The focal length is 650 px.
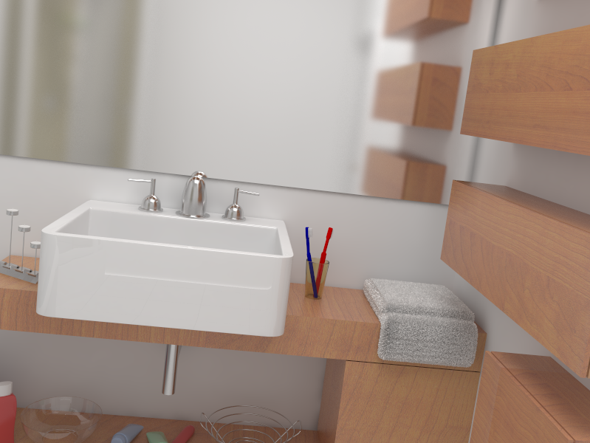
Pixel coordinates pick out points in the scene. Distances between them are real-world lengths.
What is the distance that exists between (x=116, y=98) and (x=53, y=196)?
1.28 ft

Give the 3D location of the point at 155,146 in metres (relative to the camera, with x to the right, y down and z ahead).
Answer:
(-0.46, -0.25, 2.17)

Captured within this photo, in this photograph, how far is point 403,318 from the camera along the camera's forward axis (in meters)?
1.95

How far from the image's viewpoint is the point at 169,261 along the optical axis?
1693mm

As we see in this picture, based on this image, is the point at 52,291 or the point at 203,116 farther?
the point at 203,116

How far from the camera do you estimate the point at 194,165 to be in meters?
2.19

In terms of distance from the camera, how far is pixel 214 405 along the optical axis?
2357mm

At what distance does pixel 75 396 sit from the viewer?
2.32 metres

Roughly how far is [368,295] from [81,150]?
3.49 feet

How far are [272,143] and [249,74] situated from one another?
9.3 inches

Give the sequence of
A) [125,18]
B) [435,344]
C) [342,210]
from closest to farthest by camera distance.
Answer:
[435,344] < [125,18] < [342,210]

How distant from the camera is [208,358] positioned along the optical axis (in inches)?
91.5

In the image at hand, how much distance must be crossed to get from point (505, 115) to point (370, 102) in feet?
2.17

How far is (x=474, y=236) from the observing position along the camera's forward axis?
1.72 m

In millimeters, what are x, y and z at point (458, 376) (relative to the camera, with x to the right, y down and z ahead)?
(501, 472, 2010)

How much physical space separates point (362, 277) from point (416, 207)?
310 mm

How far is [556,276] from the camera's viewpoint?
127cm

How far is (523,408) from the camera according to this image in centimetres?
135

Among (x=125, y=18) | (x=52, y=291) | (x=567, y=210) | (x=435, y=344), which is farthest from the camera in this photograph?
(x=125, y=18)

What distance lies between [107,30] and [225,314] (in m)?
1.02

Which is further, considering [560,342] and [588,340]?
[560,342]

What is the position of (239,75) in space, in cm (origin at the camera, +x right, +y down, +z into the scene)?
(-18, -48, 214)

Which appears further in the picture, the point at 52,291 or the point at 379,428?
the point at 379,428
